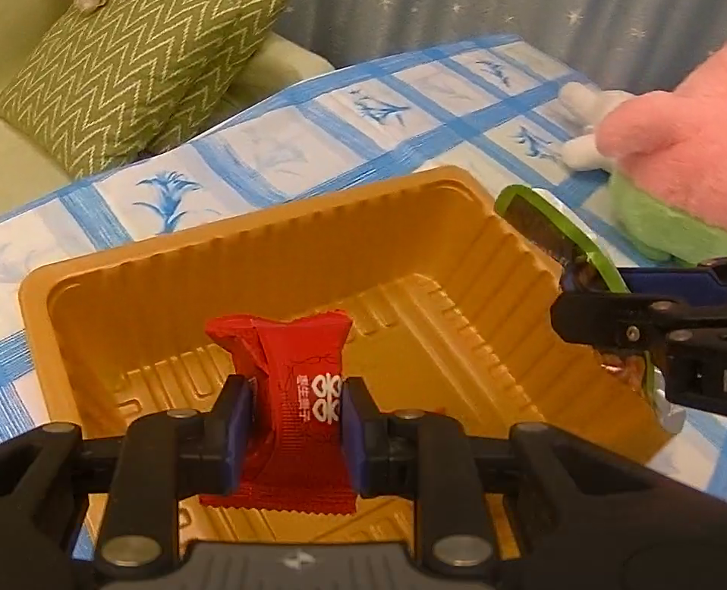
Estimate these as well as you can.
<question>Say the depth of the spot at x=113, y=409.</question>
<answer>0.263 metres, roughly.</answer>
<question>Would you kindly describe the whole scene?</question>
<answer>An orange-brown plastic tray sits on a blue and white patterned cloth, with a red packet held over it by a black gripper in the foreground. On the right, another gripper holds a green-edged package near a pink and green plush toy. Green zigzag-patterned cushions and a bluish curtain-like backdrop with star shapes can be seen behind.</answer>
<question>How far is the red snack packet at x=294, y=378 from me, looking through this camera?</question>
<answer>About 0.150 metres from the camera.</answer>
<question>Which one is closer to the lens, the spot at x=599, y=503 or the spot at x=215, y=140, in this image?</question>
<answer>The spot at x=599, y=503 is nearer the lens.</answer>
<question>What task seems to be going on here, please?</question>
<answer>Grippers seem to be moving packaged items into or out of a tray.</answer>
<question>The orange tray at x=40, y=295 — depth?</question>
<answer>It's roughly 0.224 metres from the lens.</answer>
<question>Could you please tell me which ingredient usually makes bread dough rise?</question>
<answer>Yeast.</answer>
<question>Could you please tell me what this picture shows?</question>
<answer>A black gripper holds a small red packet over an orange-brown plastic tray, while another gripper at the right holds a package with a green edge.</answer>
